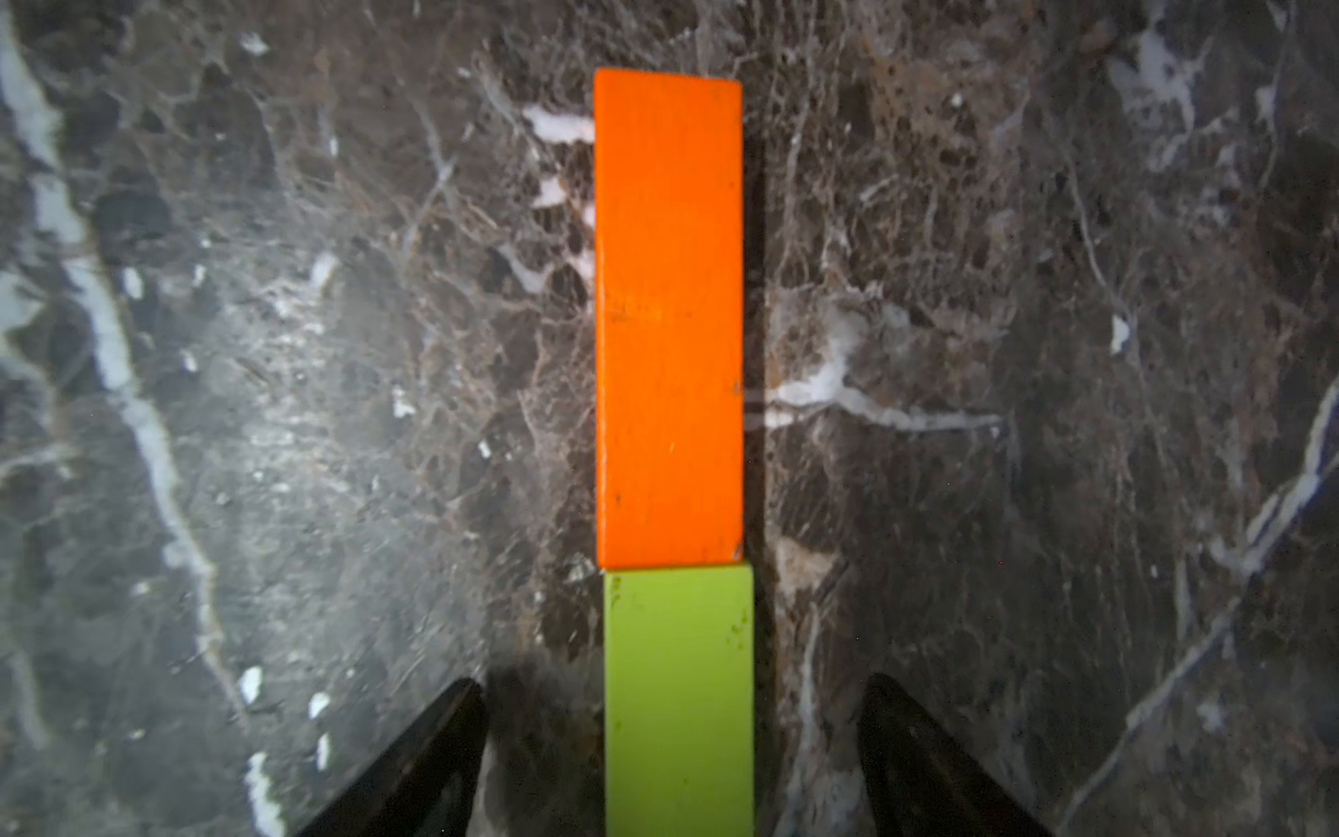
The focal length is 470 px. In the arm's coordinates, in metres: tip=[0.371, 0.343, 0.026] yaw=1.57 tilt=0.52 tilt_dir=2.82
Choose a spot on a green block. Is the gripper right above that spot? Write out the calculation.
Green block: at (677, 695)
Where the gripper would land: (666, 697)
Offset right in the image ≈ 0.001 m
Offset up in the image ≈ 0.002 m
Image right, in the arm's axes = (cos(yaw), sin(yaw)) = (cos(1.57), sin(1.57)) = (0.001, 1.000)
Image up, in the arm's axes = (-sin(yaw), cos(yaw)) = (-1.000, 0.001)
Move = offset right × image right + offset up × image up = 0.001 × (0.001, 1.000) + 0.002 × (-1.000, 0.001) = (-0.002, 0.001) m
New position = tip + move = (0.371, 0.343) + (-0.002, 0.001) = (0.369, 0.344) m
Length of the move = √((-0.002)² + 0.001²) = 0.002 m
Lined up (within 0.02 m)? 0.002 < 0.02, so yes
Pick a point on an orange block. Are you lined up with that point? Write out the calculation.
Orange block: at (665, 318)
Where the gripper would land: (666, 697)
Offset right in the image ≈ -0.002 m
Offset up in the image ≈ 0.070 m
Image right, in the arm's axes = (cos(yaw), sin(yaw)) = (cos(1.57), sin(1.57)) = (0.001, 1.000)
Image up, in the arm's axes = (-sin(yaw), cos(yaw)) = (-1.000, 0.001)
Move = offset right × image right + offset up × image up = -0.002 × (0.001, 1.000) + 0.070 × (-1.000, 0.001) = (-0.070, -0.002) m
New position = tip + move = (0.371, 0.343) + (-0.070, -0.002) = (0.301, 0.341) m
Length of the move = √((-0.070)² + (-0.002)²) = 0.070 m
Lined up (within 0.02 m)? 0.070 ≥ 0.02, so no
